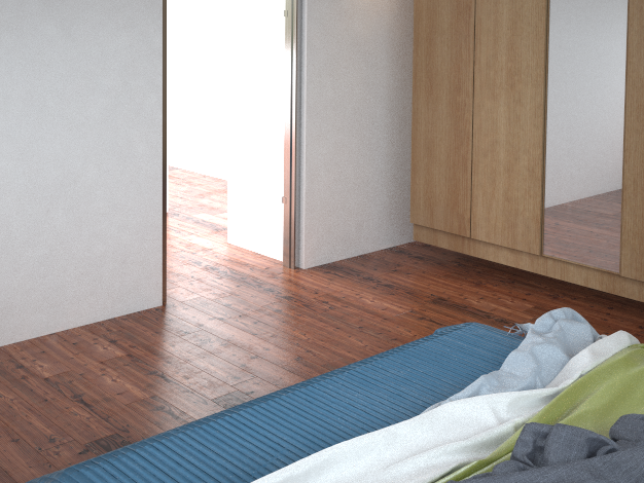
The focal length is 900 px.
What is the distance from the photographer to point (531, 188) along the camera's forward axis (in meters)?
4.68

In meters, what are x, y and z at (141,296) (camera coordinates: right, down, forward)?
(-0.88, 0.26, 4.49)

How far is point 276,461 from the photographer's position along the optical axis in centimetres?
252

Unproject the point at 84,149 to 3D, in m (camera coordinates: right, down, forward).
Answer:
(-1.09, -0.42, 4.09)

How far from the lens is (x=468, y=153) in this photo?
16.2 feet

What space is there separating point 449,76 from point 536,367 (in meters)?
2.34

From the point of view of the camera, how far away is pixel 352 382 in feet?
9.87

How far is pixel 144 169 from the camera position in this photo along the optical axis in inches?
171

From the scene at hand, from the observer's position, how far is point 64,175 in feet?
13.3

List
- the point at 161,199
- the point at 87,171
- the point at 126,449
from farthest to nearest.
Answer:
the point at 161,199
the point at 87,171
the point at 126,449

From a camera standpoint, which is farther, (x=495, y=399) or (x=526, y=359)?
(x=526, y=359)

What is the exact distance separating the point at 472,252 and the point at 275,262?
1.13m

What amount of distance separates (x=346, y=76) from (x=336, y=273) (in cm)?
112

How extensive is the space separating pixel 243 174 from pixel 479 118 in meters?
1.51

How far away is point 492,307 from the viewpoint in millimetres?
4648

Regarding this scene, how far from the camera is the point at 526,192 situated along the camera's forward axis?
15.4 feet

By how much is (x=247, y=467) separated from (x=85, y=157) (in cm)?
207

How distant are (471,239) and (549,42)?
3.95 feet

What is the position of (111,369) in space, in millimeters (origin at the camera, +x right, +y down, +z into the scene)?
(-862, 510, 3832)

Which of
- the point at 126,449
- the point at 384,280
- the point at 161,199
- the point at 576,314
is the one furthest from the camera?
the point at 384,280

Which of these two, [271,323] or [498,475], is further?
[271,323]

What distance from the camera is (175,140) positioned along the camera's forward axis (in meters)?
8.08

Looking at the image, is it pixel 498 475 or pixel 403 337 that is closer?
pixel 498 475
